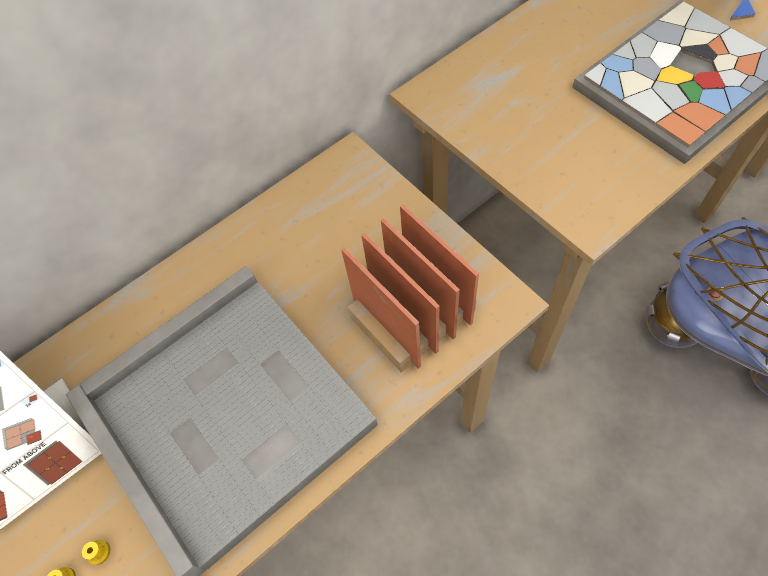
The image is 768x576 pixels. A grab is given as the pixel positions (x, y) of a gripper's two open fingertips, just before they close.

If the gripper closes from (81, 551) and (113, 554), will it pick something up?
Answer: Yes

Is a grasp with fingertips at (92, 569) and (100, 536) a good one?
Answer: Yes

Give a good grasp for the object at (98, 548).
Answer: [[93, 568], [104, 537]]

